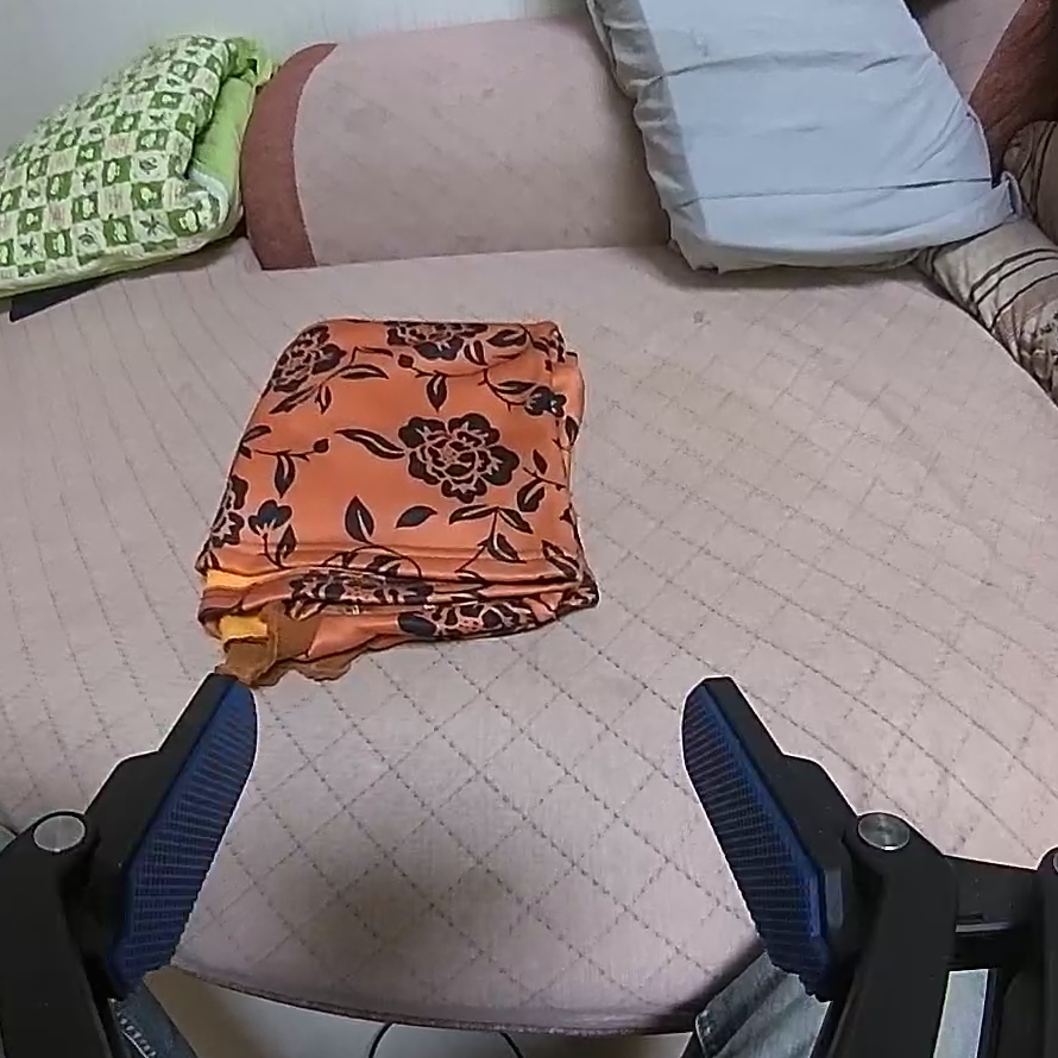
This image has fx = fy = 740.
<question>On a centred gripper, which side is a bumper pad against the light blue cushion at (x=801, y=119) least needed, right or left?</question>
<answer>left</answer>
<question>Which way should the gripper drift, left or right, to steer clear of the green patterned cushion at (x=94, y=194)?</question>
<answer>right</answer>
